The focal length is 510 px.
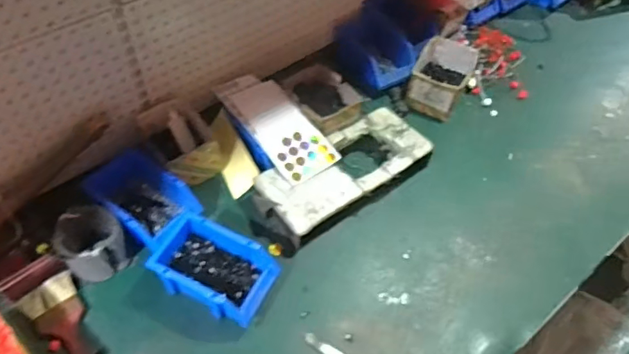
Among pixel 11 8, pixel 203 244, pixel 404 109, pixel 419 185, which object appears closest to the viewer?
pixel 11 8

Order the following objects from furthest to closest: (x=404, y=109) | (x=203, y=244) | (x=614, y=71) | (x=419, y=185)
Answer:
(x=614, y=71) > (x=404, y=109) > (x=419, y=185) > (x=203, y=244)

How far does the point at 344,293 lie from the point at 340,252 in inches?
2.99

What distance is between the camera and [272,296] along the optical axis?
852 mm

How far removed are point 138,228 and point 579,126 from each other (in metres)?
0.964

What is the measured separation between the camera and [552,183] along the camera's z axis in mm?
1015

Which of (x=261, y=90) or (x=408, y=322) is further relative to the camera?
(x=261, y=90)

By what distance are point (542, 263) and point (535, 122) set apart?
1.300 feet

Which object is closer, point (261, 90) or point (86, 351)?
point (86, 351)

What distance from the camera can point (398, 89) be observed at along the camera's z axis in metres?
1.152

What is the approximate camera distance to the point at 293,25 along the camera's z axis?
1.112 meters

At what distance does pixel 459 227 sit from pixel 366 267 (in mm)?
199

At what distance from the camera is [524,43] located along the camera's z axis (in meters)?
1.322

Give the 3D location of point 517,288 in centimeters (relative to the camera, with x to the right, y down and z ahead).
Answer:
(34.6, 18.9, 86.6)

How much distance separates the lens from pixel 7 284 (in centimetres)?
78.8

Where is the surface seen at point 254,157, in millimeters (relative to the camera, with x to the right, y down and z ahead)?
(-112, -36, 946)

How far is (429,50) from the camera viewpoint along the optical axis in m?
1.169

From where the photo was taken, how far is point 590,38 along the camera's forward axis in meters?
1.354

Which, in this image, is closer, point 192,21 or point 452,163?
point 192,21

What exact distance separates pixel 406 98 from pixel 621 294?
1.092m

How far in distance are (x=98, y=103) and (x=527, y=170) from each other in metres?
0.842

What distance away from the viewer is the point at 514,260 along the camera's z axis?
0.896 metres

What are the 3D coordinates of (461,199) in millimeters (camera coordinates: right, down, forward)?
(286, 43, 993)
